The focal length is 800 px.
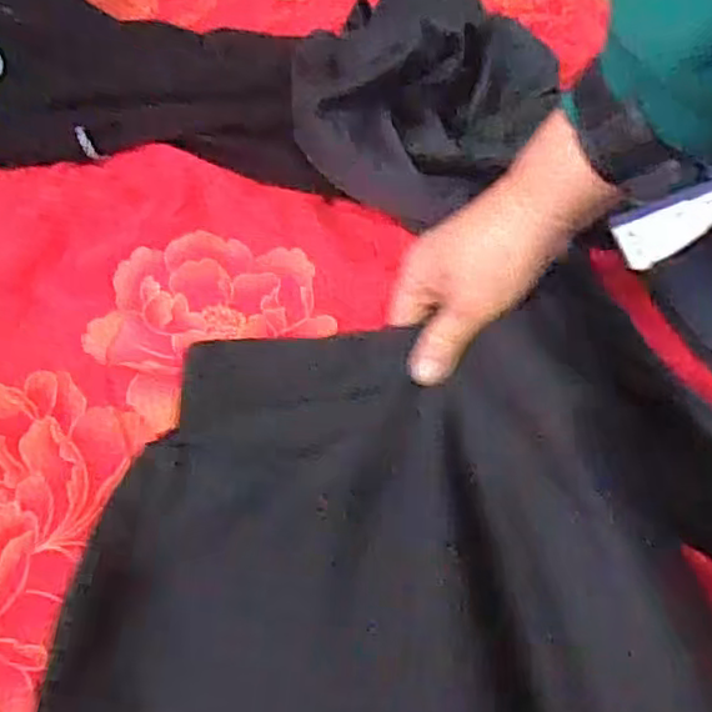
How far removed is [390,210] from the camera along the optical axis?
0.623 meters

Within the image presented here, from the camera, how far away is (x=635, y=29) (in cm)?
37.7

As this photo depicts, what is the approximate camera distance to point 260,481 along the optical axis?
488 millimetres

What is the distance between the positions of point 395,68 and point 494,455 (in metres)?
0.323

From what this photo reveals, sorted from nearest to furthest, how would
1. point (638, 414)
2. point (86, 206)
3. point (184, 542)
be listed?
point (184, 542) < point (638, 414) < point (86, 206)

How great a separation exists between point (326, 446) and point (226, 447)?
6.1cm

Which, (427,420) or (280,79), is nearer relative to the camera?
(427,420)

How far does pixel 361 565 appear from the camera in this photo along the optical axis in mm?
450

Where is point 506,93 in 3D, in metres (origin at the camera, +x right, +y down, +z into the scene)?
(0.126, -0.220, 0.656)

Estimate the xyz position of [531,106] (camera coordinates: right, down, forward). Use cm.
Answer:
(14.7, -20.9, 65.9)

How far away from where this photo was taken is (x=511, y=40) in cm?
66.4

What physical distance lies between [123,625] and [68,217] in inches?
13.22

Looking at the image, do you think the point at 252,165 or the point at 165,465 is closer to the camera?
the point at 165,465

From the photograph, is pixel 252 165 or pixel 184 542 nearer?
pixel 184 542

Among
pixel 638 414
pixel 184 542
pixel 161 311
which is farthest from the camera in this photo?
pixel 161 311

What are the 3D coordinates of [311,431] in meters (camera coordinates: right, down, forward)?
(-0.028, 0.046, 0.503)

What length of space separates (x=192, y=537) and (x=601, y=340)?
29.4cm

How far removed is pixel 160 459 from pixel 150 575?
0.068 m

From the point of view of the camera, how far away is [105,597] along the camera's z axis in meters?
0.439

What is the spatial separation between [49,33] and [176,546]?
1.718ft

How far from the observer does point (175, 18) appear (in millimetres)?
838

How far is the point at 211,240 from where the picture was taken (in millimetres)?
611

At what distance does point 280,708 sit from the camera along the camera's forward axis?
1.336 ft
